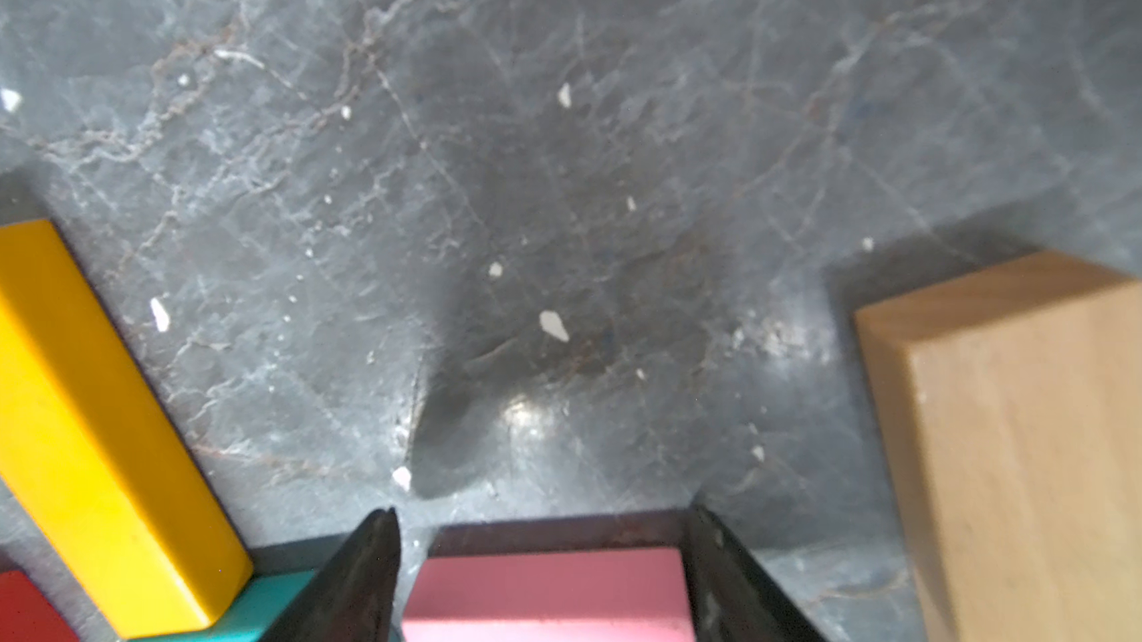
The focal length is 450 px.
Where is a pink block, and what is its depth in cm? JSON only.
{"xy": [581, 611], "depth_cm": 9.2}
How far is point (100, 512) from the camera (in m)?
0.096
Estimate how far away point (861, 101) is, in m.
0.068
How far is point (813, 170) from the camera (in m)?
0.072
